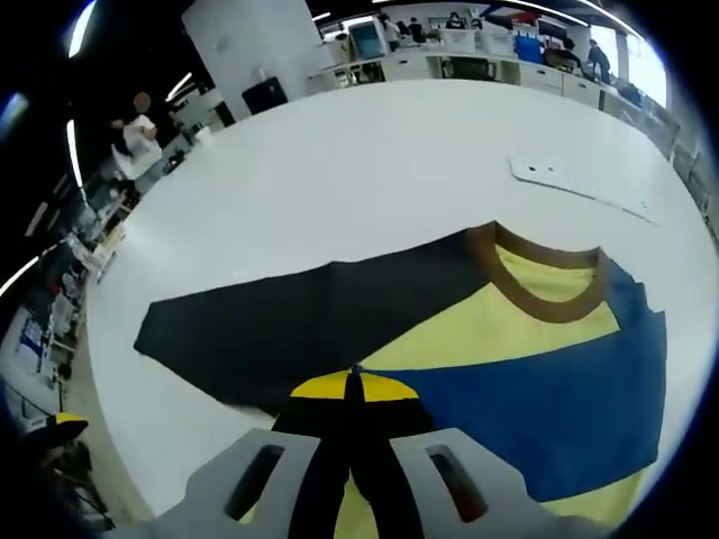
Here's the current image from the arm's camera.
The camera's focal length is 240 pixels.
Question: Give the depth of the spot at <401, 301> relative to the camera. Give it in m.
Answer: 0.176 m

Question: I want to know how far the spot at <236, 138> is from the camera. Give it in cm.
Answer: 68.7 cm

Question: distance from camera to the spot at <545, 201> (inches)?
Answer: 7.5 in

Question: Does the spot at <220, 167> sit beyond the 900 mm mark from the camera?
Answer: no

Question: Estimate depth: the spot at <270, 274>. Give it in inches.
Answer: 9.2 in

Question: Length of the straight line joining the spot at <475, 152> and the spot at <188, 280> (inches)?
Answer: 17.3 in

